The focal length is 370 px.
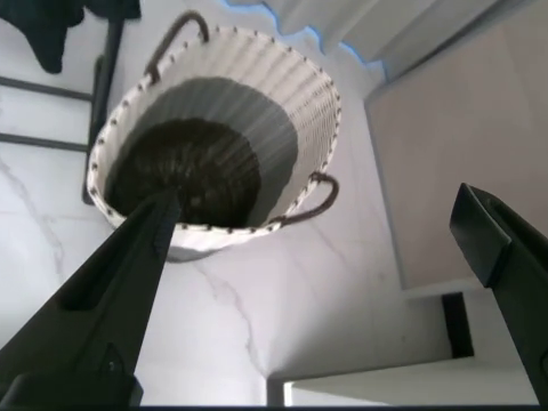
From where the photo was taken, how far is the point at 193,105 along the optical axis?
863mm

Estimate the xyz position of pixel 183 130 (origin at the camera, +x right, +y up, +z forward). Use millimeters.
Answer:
(-224, 186, 926)

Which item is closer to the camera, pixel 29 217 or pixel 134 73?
pixel 29 217

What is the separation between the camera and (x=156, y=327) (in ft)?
2.89

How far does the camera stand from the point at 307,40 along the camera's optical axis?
1.46m

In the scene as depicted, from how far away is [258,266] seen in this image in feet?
3.46

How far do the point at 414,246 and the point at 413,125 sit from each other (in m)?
0.44

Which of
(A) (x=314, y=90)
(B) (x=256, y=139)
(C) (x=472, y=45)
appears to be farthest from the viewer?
(C) (x=472, y=45)

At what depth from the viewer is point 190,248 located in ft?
2.15

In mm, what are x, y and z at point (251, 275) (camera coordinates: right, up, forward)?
(-61, -196, 1035)

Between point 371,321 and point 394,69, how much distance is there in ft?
3.55

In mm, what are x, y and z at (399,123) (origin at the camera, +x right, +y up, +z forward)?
(476, 311, 1385)

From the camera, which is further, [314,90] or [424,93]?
[424,93]

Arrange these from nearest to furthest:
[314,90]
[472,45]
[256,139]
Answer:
[314,90], [256,139], [472,45]

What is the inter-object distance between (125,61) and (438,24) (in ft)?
3.70

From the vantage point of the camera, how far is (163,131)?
890mm

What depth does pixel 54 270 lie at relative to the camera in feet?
2.70

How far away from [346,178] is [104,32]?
2.882ft

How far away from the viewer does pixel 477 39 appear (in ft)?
3.86

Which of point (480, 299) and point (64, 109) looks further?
point (480, 299)

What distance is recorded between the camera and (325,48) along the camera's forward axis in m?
1.47

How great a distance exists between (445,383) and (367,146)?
34.88 inches

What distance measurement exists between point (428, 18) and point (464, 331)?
45.76 inches
